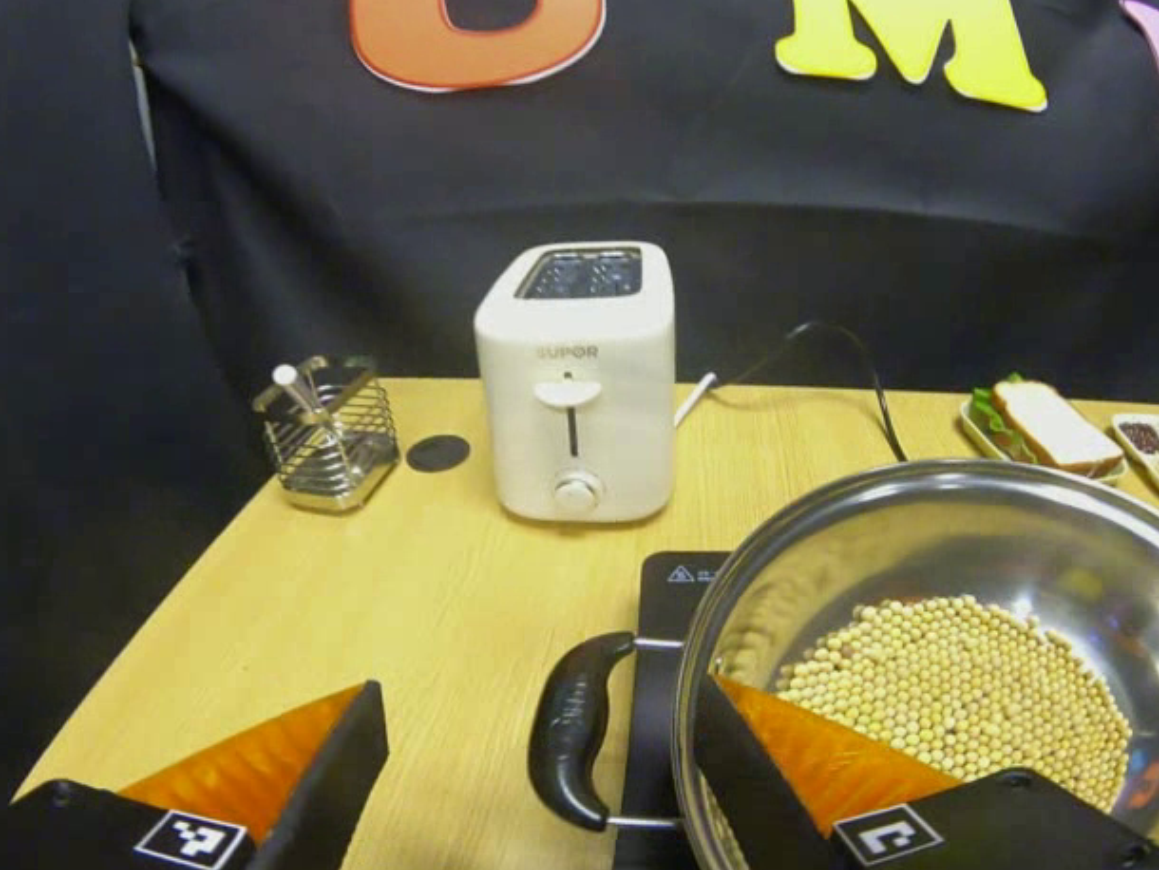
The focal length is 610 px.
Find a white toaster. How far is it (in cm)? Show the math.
Location: (576, 312)
Edges: (483, 381), (673, 381)
Span in pixels = 673 − 483 = 190 px
True span ≈ 11.6 cm
Depth = focal length × true span / span in pixels = 610 × 11.6 / 190 = 37.2 cm
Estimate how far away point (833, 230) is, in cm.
56.7
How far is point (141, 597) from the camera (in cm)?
60.2
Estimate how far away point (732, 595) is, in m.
0.19
